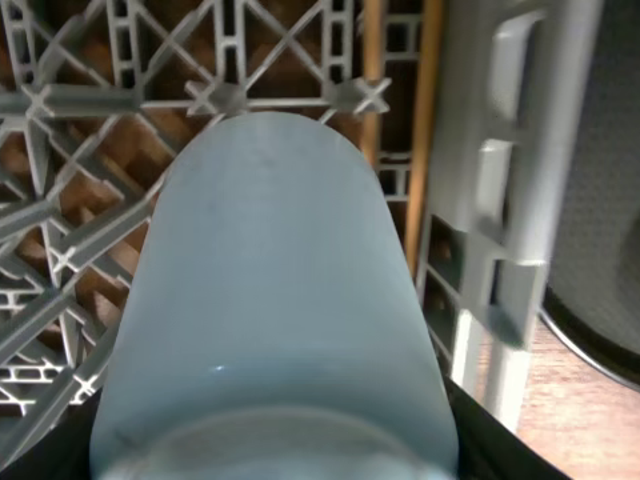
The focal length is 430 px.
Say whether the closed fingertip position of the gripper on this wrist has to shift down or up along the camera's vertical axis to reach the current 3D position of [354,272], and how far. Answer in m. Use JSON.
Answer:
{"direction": "up", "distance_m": 0.028}

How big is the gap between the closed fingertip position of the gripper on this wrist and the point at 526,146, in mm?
108

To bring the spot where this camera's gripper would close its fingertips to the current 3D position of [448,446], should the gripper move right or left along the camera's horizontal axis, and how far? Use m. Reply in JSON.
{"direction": "right", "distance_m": 0.030}

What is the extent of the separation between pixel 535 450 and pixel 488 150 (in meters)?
0.229

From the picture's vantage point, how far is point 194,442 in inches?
2.32

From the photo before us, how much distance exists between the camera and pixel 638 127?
23.4cm

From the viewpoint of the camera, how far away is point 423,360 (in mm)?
75

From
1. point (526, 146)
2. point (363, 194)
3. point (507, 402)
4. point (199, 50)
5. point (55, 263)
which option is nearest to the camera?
point (363, 194)

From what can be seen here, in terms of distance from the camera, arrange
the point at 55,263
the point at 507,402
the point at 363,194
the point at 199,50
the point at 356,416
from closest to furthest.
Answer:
the point at 356,416
the point at 363,194
the point at 507,402
the point at 199,50
the point at 55,263

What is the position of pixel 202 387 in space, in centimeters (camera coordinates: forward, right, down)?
(5.9, -1.7, 2.1)

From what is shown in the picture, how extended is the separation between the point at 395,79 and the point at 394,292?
15.7 cm

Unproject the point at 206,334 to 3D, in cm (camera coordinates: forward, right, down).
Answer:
(6.5, -1.7, 1.4)

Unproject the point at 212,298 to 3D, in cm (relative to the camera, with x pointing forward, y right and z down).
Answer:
(7.0, -1.8, 0.9)

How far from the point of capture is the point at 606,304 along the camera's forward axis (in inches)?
10.43

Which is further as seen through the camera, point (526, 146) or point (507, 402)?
point (507, 402)

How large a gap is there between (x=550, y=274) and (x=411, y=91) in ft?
0.434

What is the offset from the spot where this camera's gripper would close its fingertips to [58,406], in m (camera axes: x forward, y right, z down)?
(0.134, -0.137, 0.060)

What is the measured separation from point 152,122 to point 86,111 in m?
0.048

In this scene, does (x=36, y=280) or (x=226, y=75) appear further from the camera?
(x=36, y=280)

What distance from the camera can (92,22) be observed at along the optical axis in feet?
0.635

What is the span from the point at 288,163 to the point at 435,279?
0.520 feet

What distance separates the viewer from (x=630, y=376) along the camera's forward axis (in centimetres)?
26.1

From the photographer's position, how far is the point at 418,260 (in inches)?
9.21

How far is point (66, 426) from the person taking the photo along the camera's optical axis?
0.215 ft

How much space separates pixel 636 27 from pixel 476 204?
133 millimetres

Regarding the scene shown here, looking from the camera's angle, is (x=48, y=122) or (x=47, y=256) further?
(x=47, y=256)

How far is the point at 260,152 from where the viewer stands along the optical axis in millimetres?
101
